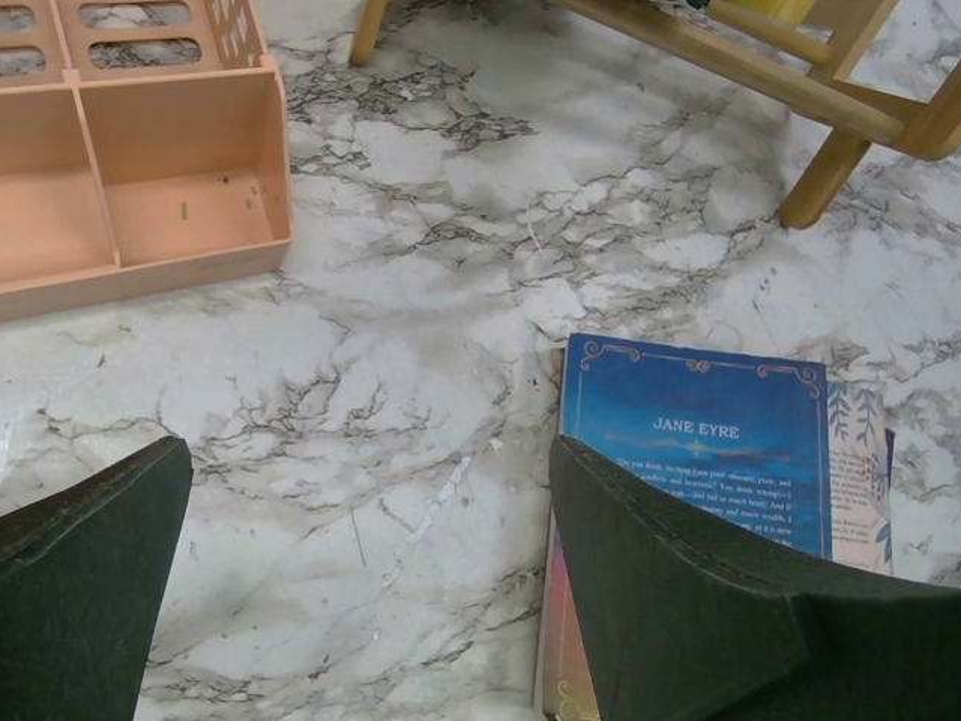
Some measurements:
<question>Gripper needs to go left or right to reach the floral book at (753,436)?</question>
<answer>right</answer>
<question>Looking down the gripper's axis, how far ahead of the tips is the floral book at (753,436)? [millimeters] Roughly is fine. Number only.</question>
<answer>117</answer>
